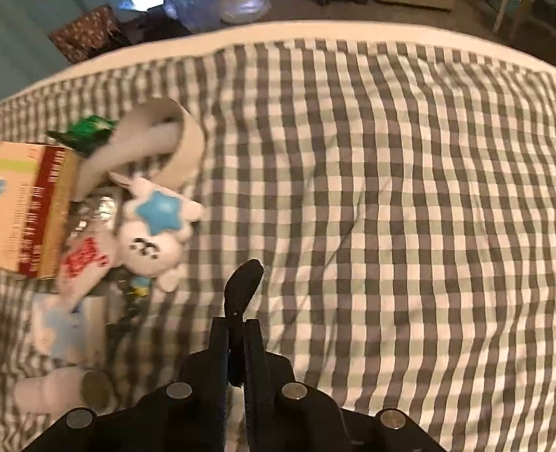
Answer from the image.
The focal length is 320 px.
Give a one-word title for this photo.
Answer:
Tabletop
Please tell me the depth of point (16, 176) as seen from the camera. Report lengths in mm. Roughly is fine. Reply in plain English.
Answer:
The camera depth at point (16, 176) is 181mm.
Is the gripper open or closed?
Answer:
The gripper looks closed, with its black fingers together around a dark object.
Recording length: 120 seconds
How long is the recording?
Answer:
120 seconds
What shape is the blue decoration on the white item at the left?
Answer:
It is shaped like a star.
